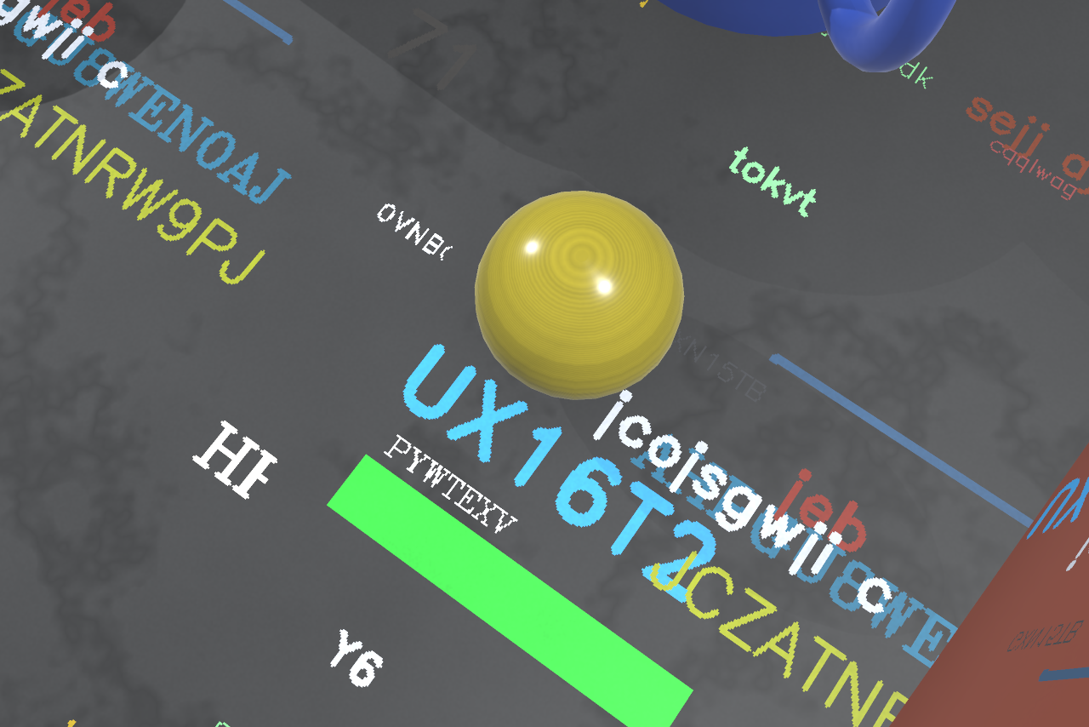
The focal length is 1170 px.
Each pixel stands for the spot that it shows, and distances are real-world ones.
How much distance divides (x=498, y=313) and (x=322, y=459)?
0.052 m

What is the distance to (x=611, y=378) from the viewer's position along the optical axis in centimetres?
21.3

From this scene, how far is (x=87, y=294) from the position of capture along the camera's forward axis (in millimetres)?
245

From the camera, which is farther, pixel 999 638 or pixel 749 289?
pixel 749 289

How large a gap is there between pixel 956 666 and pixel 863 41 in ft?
0.374

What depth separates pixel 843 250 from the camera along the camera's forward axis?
0.248 m

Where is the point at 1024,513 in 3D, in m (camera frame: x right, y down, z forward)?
(0.095, 0.030, 0.232)

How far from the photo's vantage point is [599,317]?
8.07 inches

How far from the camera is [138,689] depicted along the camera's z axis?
0.728 feet

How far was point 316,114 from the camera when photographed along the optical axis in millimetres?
258

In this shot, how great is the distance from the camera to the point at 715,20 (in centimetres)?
26.2

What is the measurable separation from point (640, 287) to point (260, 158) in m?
0.097

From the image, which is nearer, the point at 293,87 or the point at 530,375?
the point at 530,375

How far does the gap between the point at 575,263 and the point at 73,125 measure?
125 millimetres

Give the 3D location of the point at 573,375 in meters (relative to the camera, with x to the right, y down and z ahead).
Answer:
(0.005, 0.002, 0.211)

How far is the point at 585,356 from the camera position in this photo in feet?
0.682

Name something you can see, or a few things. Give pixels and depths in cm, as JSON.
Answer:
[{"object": "ball", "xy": [578, 294], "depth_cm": 20.4}]

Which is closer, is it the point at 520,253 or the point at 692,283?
the point at 520,253
